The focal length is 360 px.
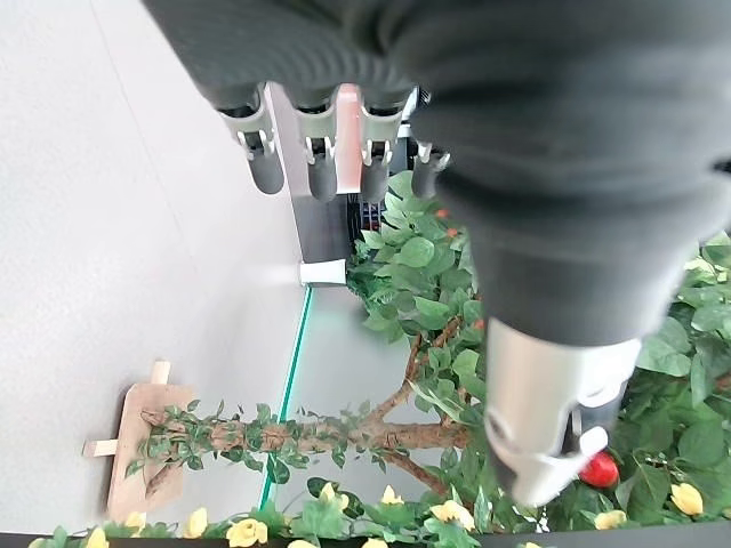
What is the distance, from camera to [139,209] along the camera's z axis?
32.75 inches

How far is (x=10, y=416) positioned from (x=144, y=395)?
24.1 centimetres

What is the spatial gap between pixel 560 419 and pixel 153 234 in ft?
3.274

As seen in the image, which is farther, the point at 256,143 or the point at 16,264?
the point at 16,264

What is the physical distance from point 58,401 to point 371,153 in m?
0.722

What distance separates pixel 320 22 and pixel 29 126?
2.607 ft

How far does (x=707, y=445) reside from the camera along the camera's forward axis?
387mm

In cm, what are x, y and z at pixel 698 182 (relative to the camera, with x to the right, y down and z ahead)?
(4.4, -1.5, 4.8)

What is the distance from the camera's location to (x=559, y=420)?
0.070 m

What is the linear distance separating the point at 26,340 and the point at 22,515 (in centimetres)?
25.9

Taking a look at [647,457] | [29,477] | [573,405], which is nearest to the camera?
[573,405]

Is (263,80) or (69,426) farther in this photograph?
(69,426)

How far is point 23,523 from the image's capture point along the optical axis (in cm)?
51.7

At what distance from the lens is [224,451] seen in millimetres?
690

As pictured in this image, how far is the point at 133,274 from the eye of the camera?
2.608 feet

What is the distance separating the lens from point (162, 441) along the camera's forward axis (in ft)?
2.345

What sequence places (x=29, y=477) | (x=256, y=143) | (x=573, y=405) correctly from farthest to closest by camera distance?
(x=29, y=477)
(x=256, y=143)
(x=573, y=405)

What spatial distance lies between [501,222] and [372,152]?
0.129 metres

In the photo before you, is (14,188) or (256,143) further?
(14,188)

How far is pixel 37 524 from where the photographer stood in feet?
1.769

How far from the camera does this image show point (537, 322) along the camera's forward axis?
0.062 m

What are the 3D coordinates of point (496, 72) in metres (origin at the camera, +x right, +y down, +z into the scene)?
(0.017, -0.030, 0.048)

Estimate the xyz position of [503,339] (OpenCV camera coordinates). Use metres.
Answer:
(0.025, 0.009, 0.070)
